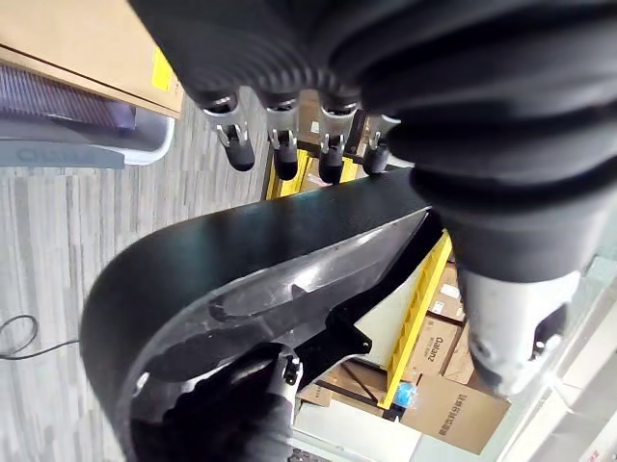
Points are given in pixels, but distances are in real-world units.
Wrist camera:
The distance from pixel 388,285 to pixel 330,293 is 97 mm.
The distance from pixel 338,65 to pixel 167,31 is 44 mm.
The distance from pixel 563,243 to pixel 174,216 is 1373 mm.
